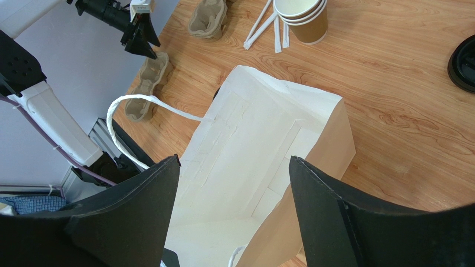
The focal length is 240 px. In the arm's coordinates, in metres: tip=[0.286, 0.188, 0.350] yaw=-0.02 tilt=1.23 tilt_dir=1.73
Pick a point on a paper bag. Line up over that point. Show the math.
Paper bag: pixel (274, 119)
Spot straight below the gripper: (321, 190)
Offset right in the picture ≈ -0.037 m
Offset up in the picture ≈ 0.101 m
Picture right, in the arm's axes = (cos(yaw), sin(yaw)) = (cos(-0.02), sin(-0.02)) = (1.000, -0.020)
Picture up, in the arm's axes = (-sin(yaw), cos(yaw)) = (0.020, 1.000)
Move = offset right · picture right + offset up · picture up = -0.037 · (1.000, -0.020) + 0.101 · (0.020, 1.000) = (-0.035, 0.102) m
New position = tip + move = (0.286, 0.188) + (-0.035, 0.102) = (0.251, 0.290) m
Length of the move = √((-0.035)² + 0.102²) = 0.108 m
Already lined up (within 0.02 m)? 0.108 ≥ 0.02, so no
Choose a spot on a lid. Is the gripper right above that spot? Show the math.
Lid: pixel (462, 58)
Spot straight below the gripper: (321, 190)
Offset right in the picture ≈ 0.225 m
Offset up in the picture ≈ 0.176 m
Picture right, in the arm's axes = (cos(yaw), sin(yaw)) = (cos(-0.02), sin(-0.02)) = (1.000, -0.020)
Picture up, in the arm's axes = (-sin(yaw), cos(yaw)) = (0.020, 1.000)
Move = offset right · picture right + offset up · picture up = 0.225 · (1.000, -0.020) + 0.176 · (0.020, 1.000) = (0.229, 0.171) m
New position = tip + move = (0.286, 0.188) + (0.229, 0.171) = (0.515, 0.359) m
Length of the move = √(0.229² + 0.171²) = 0.286 m
Lined up (within 0.02 m)? 0.286 ≥ 0.02, so no
